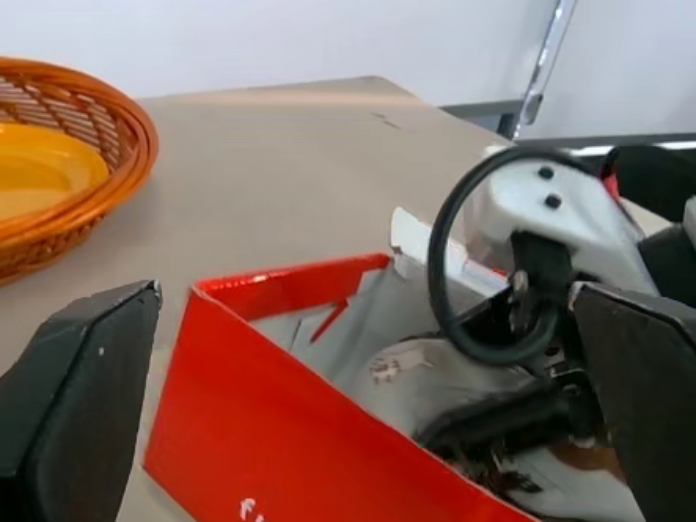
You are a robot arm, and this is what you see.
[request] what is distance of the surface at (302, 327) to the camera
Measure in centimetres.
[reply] That's 26.5 cm.
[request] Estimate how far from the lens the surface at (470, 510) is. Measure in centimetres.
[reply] I'd estimate 17.2 cm.
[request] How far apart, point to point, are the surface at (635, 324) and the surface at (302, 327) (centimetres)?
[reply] About 18.9 cm apart.
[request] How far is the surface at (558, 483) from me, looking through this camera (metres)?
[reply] Depth: 0.232 m.
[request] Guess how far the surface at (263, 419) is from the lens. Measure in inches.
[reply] The depth is 8.1 in.
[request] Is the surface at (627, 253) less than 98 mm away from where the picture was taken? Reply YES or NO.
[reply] NO
